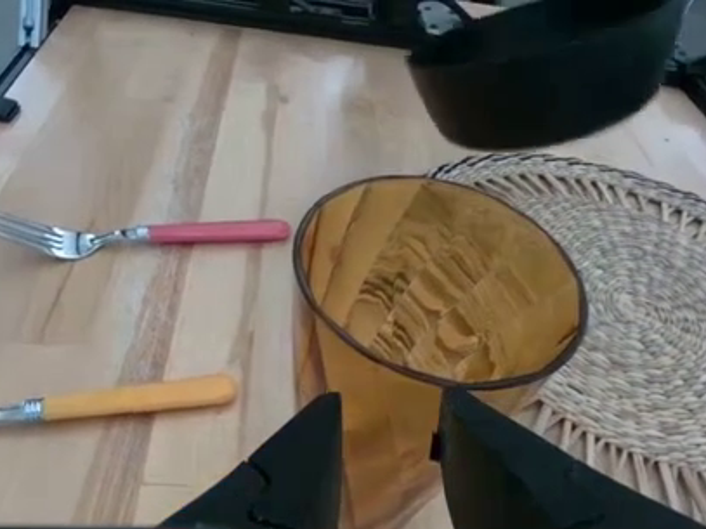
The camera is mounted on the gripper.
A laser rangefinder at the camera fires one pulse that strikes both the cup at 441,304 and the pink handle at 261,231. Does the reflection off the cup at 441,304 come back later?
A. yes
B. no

B

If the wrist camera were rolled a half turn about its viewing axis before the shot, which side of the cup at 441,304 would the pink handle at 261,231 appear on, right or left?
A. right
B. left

A

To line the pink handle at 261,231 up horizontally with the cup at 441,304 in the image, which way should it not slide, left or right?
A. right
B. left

B

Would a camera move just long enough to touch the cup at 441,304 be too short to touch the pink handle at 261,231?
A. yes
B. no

A

